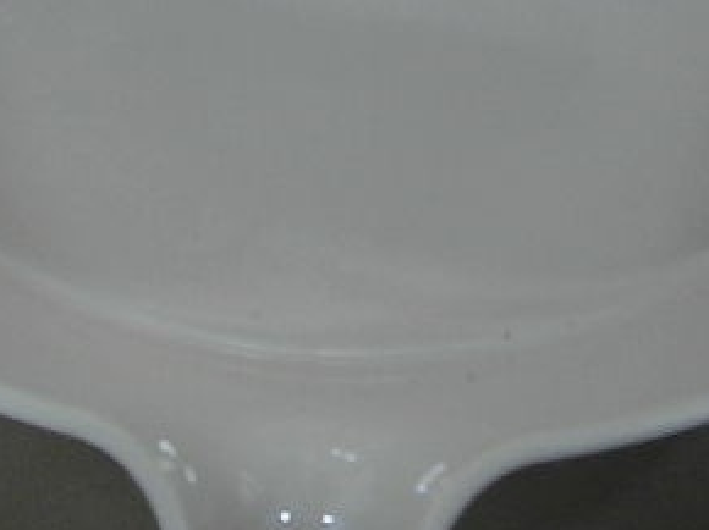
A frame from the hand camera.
Depth of the empty pan at column 326, row 50 from the viewer?
a. 10 centimetres
b. 5 centimetres
c. 20 centimetres
d. 42 centimetres
c
How far off is pixel column 128, row 113 from whoever took this picture?
a. 30 centimetres
b. 20 centimetres
b
What's the z-distance of pixel column 431, row 199 from the camera?
a. 9 centimetres
b. 20 centimetres
b
Roughly how far is pixel column 128, row 113 from the empty pan at column 326, row 50 in the actual scene?
a. 4 centimetres
b. 2 centimetres
c. 1 centimetre
a
